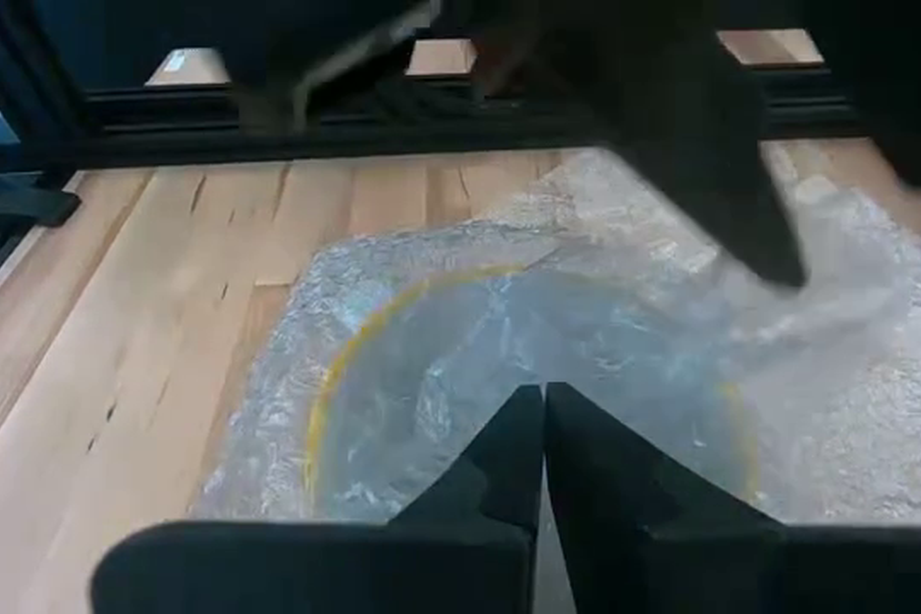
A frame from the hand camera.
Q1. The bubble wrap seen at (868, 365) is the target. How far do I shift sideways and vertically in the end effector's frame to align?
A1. right by 15.4 centimetres and down by 5.0 centimetres

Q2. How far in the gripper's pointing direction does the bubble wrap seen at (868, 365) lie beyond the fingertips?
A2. 11.7 centimetres

